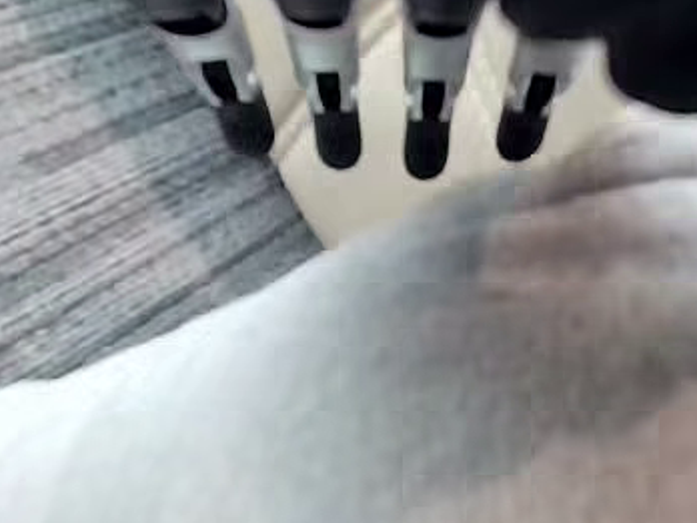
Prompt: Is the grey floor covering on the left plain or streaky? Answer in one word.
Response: Streaky

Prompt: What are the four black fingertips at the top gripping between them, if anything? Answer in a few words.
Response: Nothing that can be seen

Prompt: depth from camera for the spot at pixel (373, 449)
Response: 78 mm

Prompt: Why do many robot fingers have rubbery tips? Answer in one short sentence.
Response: Rubbery tips add friction, so objects are less likely to slip.

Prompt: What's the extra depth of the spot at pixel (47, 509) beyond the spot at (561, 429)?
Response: 46 mm

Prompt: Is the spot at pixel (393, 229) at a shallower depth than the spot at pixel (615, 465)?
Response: nope

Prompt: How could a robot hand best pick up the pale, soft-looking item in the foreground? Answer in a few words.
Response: Gently pinch a fold of it

